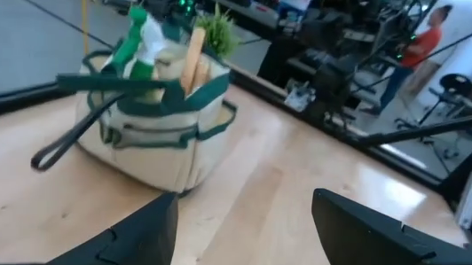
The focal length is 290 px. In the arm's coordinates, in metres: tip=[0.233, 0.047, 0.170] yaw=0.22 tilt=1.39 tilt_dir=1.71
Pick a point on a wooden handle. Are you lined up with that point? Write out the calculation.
Wooden handle: pixel (198, 36)
Spot straight below the gripper: below the picture
Offset right in the picture ≈ -0.034 m
Offset up in the picture ≈ 0.305 m
Picture right, in the arm's axes = (cos(yaw), sin(yaw)) = (cos(0.22), sin(0.22)) = (0.976, 0.218)
Picture up, in the arm's axes = (-sin(yaw), cos(yaw)) = (-0.218, 0.976)
Move = offset right × picture right + offset up × picture up = -0.034 × (0.976, 0.218) + 0.305 × (-0.218, 0.976) = (-0.100, 0.290) m
New position = tip + move = (0.233, 0.047) + (-0.100, 0.290) = (0.133, 0.337) m
Distance to move = √((-0.100)² + 0.290²) = 0.307 m
Lined up (within 0.02 m)? 0.307 ≥ 0.02, so no
